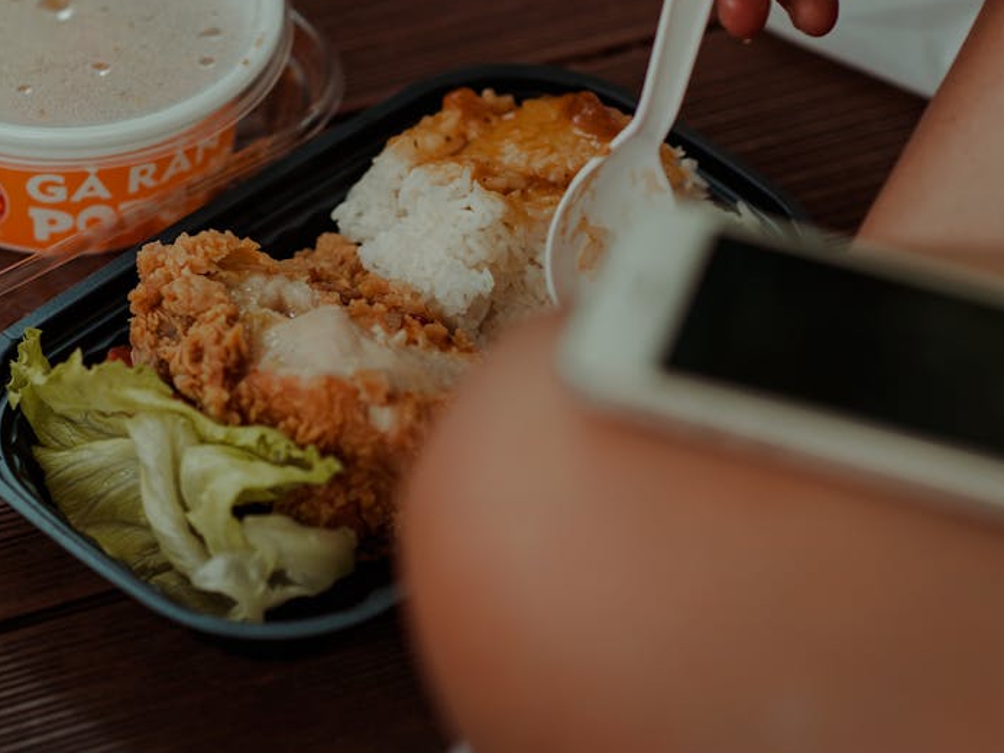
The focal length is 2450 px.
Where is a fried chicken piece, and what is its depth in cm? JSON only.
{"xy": [304, 359], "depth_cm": 55.7}
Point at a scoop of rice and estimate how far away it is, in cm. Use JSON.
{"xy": [481, 199], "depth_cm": 60.3}
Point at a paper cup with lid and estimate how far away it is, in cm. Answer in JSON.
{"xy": [61, 51], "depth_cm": 64.0}
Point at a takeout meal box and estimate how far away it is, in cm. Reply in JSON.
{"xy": [278, 226], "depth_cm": 62.4}
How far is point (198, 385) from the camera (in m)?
0.556
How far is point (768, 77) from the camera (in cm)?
70.6
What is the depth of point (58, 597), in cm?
57.2
